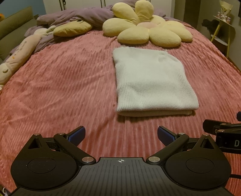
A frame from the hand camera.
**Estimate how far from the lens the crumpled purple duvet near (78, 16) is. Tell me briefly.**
I'd estimate 25.0 in.

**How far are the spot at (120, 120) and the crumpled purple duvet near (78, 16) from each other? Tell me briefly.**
Around 33.0 in.

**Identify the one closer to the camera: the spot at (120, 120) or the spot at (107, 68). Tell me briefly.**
The spot at (120, 120), by the look of it.

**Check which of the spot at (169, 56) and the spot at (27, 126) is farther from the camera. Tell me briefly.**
The spot at (169, 56), by depth.

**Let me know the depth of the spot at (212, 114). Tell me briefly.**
Looks like 9.1 in.

